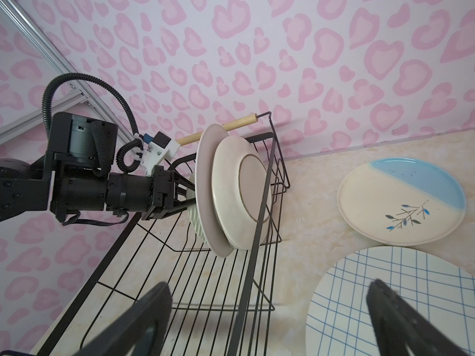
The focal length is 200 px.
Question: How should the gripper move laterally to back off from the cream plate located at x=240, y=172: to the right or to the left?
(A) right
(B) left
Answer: (A)

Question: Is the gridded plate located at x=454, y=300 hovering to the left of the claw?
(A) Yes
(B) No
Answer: (B)

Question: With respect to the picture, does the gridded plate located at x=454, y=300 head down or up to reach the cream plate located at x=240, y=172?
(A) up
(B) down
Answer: (A)

